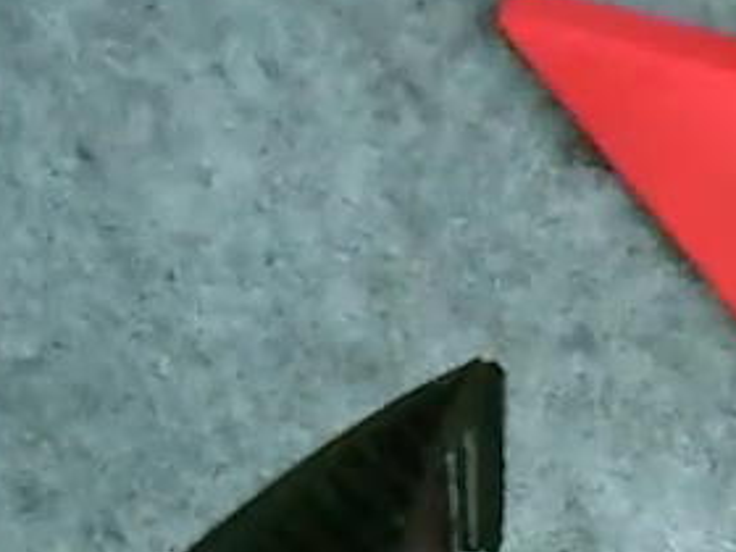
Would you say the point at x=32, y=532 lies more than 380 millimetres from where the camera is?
No.
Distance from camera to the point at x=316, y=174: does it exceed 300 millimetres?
No.
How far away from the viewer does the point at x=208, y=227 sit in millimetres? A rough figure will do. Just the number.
162
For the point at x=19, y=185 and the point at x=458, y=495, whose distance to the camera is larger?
point at x=19, y=185
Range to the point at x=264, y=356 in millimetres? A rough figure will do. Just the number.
171
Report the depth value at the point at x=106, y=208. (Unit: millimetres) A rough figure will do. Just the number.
165
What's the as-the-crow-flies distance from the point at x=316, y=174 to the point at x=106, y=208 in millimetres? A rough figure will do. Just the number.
30
